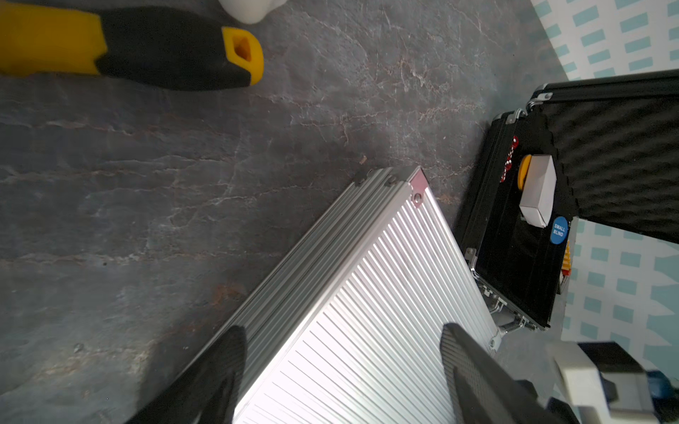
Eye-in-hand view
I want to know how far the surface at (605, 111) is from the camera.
Its depth is about 253 millimetres.
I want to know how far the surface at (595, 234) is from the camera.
Its depth is about 621 millimetres.
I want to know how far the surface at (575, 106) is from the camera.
Its depth is about 268 millimetres.
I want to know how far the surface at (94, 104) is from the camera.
Its depth is about 113 millimetres.
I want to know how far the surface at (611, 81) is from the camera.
Its depth is about 235 millimetres.
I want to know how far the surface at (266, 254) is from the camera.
Its depth is about 164 millimetres.
